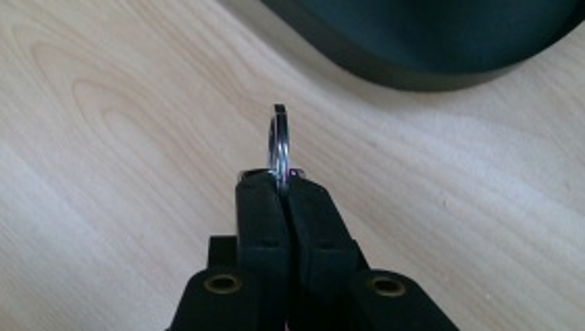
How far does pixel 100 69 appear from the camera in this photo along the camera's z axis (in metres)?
0.22

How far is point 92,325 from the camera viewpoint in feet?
0.67

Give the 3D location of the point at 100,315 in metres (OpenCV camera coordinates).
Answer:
(-0.093, 0.073, 0.206)

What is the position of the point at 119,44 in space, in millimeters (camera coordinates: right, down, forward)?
(-87, -61, 223)

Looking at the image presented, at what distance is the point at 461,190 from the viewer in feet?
0.72

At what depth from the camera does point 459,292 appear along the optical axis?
0.21 meters

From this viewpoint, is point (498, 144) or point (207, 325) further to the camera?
point (498, 144)

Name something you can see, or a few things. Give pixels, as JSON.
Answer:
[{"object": "small metal key ring", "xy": [275, 146]}]

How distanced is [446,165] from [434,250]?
0.132 feet

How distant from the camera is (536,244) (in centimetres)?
21.9

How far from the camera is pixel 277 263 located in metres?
0.08

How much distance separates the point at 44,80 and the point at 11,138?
0.112 ft

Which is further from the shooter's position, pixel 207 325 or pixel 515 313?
pixel 515 313

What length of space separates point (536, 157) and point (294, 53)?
0.402 feet

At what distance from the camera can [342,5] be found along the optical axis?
22.7cm

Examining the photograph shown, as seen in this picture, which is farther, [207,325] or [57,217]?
[57,217]

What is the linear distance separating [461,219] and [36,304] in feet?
0.68

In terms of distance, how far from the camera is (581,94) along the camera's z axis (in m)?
0.23
